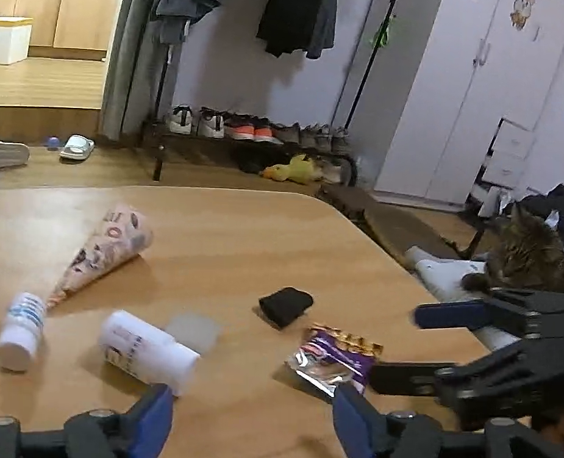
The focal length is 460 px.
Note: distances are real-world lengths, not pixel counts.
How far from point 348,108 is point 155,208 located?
6.822 ft

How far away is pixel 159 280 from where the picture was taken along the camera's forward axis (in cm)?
35.3

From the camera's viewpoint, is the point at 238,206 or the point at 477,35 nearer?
the point at 238,206

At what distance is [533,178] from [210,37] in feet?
6.87

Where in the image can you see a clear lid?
(194, 329)

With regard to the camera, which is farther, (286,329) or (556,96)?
(556,96)

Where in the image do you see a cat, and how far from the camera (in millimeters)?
[533,258], 638 millimeters

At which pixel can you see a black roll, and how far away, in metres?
(286, 304), 0.354 metres

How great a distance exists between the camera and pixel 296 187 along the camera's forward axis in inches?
85.62

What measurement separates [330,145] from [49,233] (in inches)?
78.02

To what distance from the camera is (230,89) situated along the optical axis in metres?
2.16

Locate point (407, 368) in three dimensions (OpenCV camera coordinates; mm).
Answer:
(68, 73, 230)

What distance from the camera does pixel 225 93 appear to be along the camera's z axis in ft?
7.07

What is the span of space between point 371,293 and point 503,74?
2320 mm

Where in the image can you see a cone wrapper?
(103, 255)

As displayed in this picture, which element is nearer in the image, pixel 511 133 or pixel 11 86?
pixel 11 86

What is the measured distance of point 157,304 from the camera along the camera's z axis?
1.064 ft

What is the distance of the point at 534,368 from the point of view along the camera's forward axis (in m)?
0.19

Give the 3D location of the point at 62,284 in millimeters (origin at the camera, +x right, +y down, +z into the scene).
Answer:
(-155, 36, 294)

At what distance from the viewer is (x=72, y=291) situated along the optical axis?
29.8 centimetres

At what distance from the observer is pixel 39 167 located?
163.8cm
